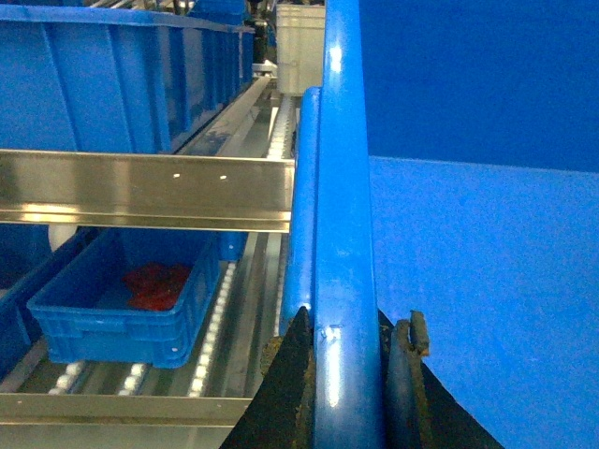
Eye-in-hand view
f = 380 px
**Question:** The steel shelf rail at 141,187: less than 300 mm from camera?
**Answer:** no

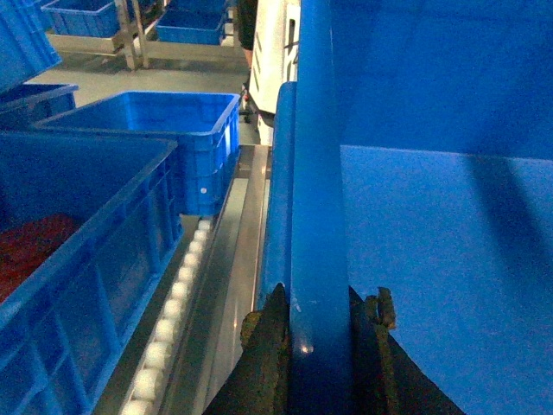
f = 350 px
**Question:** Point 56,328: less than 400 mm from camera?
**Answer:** yes

